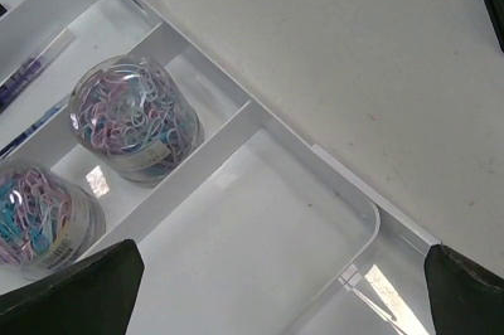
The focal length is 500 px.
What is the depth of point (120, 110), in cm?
25.5
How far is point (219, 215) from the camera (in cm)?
28.5
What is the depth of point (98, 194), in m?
0.297
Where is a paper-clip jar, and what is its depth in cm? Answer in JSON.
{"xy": [18, 218], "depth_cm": 24.3}
